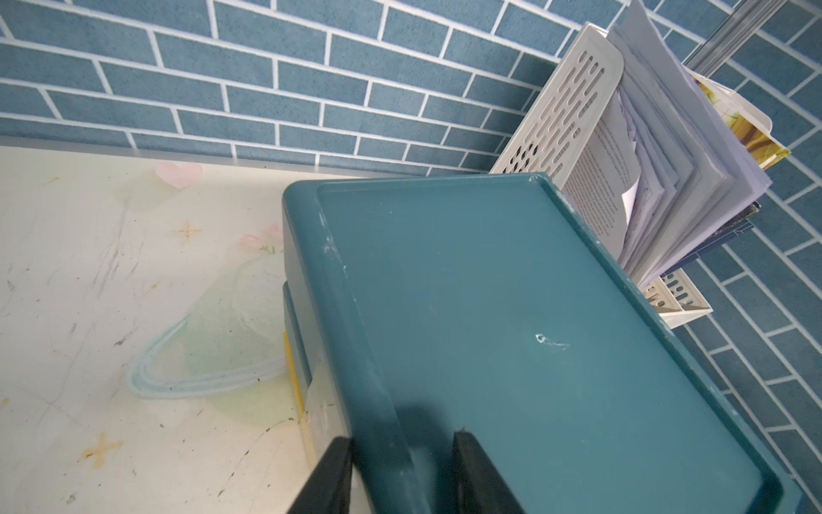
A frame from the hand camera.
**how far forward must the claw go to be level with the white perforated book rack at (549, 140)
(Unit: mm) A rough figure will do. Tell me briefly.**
Approx. 334 millimeters.

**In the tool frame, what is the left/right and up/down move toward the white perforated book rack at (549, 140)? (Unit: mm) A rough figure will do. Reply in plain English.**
187 millimeters right and 63 millimeters up to line up with the white perforated book rack at (549, 140).

